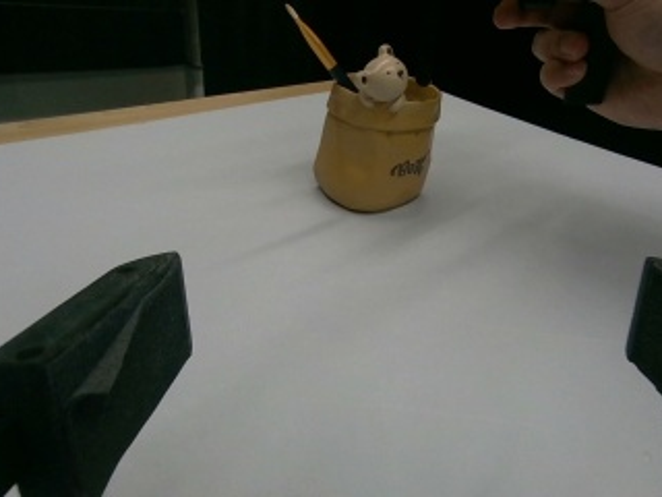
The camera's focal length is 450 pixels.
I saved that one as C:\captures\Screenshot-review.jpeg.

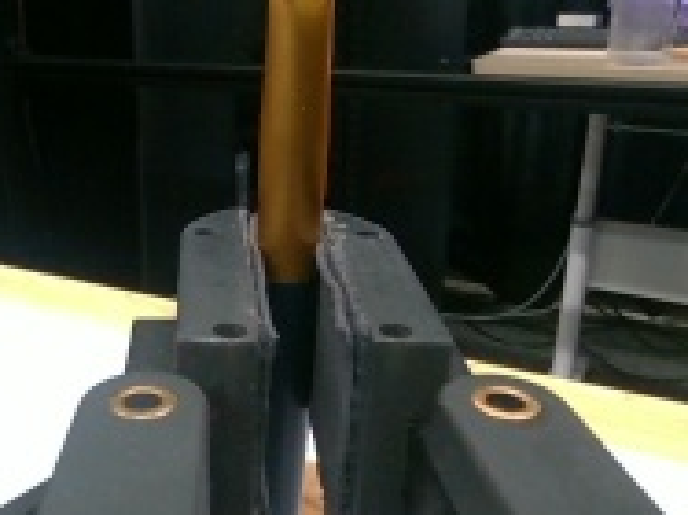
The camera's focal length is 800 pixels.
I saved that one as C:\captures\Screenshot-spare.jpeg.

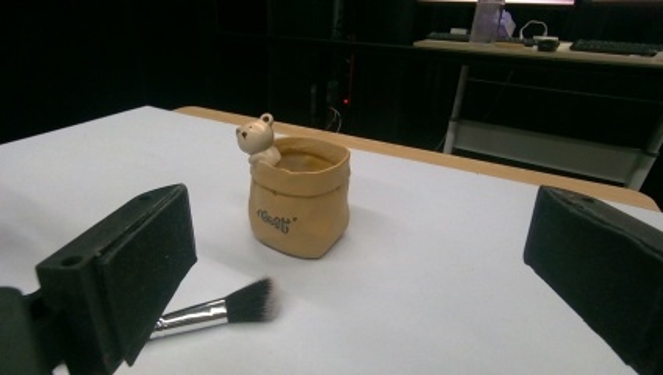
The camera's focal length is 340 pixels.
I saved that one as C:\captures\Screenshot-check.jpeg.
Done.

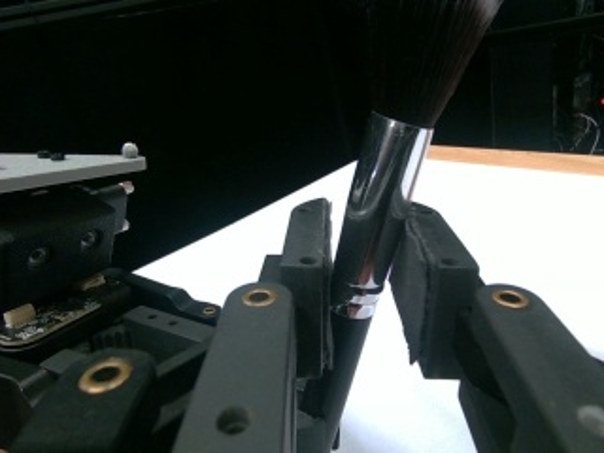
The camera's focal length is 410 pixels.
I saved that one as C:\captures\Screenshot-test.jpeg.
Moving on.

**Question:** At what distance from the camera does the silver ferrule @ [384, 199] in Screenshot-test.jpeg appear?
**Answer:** about 8.2 cm

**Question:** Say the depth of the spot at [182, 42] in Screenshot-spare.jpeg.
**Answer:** about 154.6 cm

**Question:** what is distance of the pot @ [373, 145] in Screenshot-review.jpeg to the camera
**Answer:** about 28.7 cm

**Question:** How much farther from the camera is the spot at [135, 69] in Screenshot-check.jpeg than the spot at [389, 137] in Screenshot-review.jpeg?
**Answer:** 101.7 cm

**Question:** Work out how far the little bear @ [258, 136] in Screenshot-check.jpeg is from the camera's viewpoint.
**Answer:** about 24.3 cm

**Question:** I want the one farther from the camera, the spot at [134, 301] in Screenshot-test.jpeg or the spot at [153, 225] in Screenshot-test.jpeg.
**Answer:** the spot at [153, 225] in Screenshot-test.jpeg

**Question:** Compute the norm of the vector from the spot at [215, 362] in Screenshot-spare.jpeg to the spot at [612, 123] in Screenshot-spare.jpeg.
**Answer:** about 167.0 cm

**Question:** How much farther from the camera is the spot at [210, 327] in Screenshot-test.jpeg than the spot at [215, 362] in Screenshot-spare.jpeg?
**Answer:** 8.1 cm

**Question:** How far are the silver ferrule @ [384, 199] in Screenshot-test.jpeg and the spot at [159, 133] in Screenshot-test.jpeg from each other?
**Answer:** about 108.9 cm

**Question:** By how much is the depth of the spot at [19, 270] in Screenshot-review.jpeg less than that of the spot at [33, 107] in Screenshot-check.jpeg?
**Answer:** 80.4 cm

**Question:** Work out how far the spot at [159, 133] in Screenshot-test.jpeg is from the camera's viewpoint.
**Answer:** about 107.6 cm

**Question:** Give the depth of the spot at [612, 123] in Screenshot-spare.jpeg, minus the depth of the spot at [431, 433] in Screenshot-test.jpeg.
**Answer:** 144.5 cm

